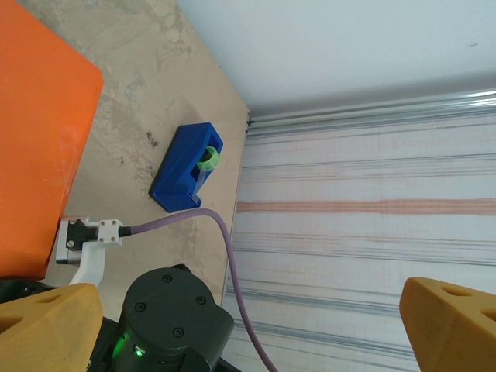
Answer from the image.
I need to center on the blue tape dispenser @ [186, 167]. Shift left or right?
left
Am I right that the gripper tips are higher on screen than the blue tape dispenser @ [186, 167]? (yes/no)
no
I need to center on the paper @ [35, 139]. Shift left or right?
left
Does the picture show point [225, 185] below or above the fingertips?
above
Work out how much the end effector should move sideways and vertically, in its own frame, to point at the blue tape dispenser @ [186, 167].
left: 3.8 inches and down: 4.5 inches
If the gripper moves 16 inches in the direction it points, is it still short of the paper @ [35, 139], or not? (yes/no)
no
